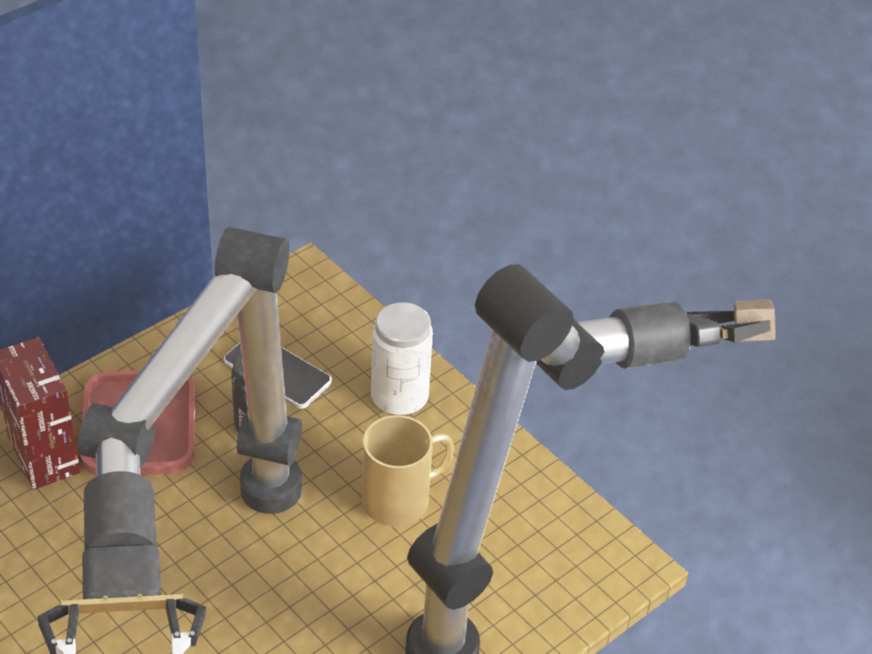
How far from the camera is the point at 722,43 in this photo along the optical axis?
12.849 feet

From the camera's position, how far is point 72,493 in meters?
2.121

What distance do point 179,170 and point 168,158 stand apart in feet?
0.129

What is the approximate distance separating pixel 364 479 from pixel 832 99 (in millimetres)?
2085

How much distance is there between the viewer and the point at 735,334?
1864mm

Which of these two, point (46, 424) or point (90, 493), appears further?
point (46, 424)

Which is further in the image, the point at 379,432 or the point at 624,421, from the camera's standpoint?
the point at 624,421

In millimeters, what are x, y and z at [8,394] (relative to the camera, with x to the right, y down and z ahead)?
(-518, 81, 2043)

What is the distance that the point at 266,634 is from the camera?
78.28 inches

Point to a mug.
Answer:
(397,484)

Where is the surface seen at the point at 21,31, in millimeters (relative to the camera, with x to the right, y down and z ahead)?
(-553, -394, 2251)

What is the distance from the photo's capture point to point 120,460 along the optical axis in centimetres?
177.8

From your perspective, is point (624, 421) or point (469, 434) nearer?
point (469, 434)

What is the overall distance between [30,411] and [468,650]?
1.953ft

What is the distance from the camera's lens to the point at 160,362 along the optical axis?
1.796 meters

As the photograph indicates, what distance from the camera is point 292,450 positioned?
6.744ft

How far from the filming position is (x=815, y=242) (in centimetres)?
345.1

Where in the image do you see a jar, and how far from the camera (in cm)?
[401,358], 215.4 cm

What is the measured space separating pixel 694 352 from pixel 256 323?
1.527 meters
